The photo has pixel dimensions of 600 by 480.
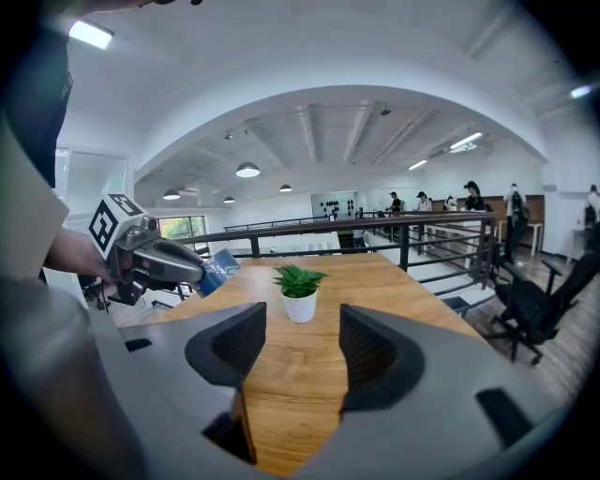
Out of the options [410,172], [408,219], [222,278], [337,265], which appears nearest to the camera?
[222,278]

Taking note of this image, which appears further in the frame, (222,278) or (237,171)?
(237,171)

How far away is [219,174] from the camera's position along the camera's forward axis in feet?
17.382

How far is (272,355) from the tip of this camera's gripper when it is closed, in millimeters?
281

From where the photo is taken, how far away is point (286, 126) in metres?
3.330

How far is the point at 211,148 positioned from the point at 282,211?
12.323ft

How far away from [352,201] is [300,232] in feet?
18.848

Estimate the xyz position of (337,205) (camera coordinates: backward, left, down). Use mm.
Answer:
(-6232, -1620, -1431)

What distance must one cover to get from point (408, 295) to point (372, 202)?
6481mm

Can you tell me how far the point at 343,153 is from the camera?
208.13 inches

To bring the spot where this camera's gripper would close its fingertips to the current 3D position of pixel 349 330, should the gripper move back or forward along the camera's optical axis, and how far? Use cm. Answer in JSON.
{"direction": "back", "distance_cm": 2.5}

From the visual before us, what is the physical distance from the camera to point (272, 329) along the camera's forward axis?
14.04 inches

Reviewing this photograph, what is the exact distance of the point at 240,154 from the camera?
4236 millimetres

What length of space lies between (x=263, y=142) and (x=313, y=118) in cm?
170.3

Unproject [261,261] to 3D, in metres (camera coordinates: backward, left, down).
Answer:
(-1.012, 0.303, 0.175)

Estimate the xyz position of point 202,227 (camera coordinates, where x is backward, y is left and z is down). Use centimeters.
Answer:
(-649.3, 522.9, -52.1)

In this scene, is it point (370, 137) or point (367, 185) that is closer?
point (370, 137)

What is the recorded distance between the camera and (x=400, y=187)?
550.5 centimetres

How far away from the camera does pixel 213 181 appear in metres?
5.342

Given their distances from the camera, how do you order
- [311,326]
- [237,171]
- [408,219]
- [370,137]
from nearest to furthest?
[311,326]
[408,219]
[237,171]
[370,137]

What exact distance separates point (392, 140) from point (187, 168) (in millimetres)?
7222

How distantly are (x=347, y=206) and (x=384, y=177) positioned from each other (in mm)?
2211

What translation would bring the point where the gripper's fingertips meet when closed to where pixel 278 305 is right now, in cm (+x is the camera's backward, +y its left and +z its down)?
(-36.7, 7.6, 18.9)

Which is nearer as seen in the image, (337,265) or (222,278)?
(222,278)

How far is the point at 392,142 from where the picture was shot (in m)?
3.806

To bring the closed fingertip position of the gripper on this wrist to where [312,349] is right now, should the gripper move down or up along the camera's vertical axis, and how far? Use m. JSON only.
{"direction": "down", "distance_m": 0.211}

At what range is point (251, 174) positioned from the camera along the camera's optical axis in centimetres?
299.0
